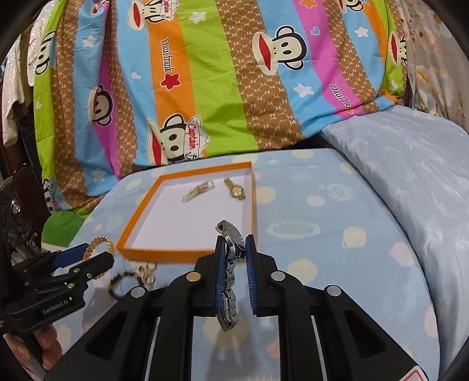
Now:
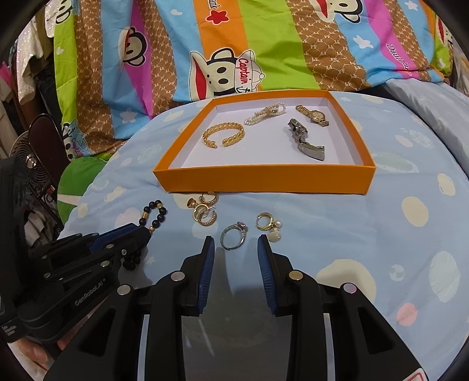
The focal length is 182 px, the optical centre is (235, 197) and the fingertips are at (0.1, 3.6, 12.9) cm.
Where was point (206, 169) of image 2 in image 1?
[149, 251]
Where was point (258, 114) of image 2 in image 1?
[191, 192]
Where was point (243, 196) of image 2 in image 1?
[173, 266]
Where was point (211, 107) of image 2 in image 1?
[159, 183]
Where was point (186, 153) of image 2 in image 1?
[138, 229]
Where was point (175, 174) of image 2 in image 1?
[128, 251]
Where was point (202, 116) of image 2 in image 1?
[152, 192]
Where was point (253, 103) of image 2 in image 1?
[191, 178]
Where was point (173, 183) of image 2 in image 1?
[129, 255]
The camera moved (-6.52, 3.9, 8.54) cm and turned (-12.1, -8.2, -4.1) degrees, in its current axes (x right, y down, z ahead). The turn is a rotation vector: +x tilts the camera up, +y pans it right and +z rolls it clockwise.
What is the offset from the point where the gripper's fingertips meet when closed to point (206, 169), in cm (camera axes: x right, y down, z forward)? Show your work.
Match in image 1: (149, 251)
Lens distortion: too large to triangulate
Depth by eye ≈ 15.5 cm
Right of the camera = (x - centre x) × depth / focal length = (206 - 235) × 15.5 / 182 = -2.5 cm
Down from the camera = (y - centre y) × depth / focal length = (169 - 197) × 15.5 / 182 = -2.4 cm
Offset = (right, down, depth) - fingertips = (-2.5, -2.4, 15.5) - (0.1, 3.6, 12.9) = (-2.6, -6.0, 2.6) cm
Between the fingers? no
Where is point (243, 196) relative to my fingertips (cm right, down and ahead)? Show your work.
Match in image 1: (173, 266)
Lens distortion: too large to triangulate
Depth by eye ≈ 16.5 cm
Right of the camera = (x - centre x) × depth / focal length = (243 - 235) × 16.5 / 182 = 0.7 cm
Down from the camera = (y - centre y) × depth / focal length = (196 - 197) × 16.5 / 182 = -0.1 cm
Offset = (right, down, depth) - fingertips = (0.7, -0.1, 16.5) - (0.1, 3.6, 12.9) = (0.6, -3.7, 3.6) cm
Between the fingers? no
